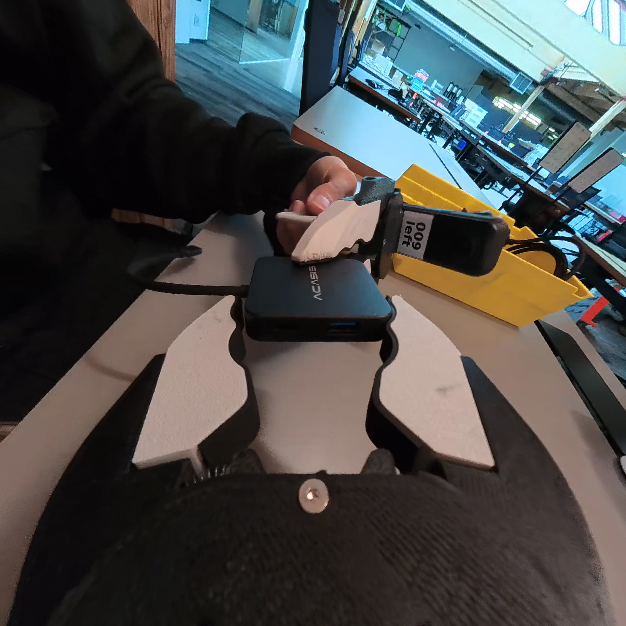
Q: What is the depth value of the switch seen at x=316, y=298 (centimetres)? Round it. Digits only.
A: 12
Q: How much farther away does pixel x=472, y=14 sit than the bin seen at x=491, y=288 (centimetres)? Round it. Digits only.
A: 411
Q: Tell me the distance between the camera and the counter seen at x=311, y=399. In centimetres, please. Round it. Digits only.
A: 21
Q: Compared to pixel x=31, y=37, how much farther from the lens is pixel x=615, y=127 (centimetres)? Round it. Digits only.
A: 475
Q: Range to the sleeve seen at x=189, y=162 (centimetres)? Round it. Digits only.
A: 26
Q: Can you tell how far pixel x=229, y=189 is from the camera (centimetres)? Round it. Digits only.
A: 27
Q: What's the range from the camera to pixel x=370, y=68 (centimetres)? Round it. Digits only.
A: 412
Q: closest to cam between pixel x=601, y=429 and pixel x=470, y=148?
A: pixel x=601, y=429
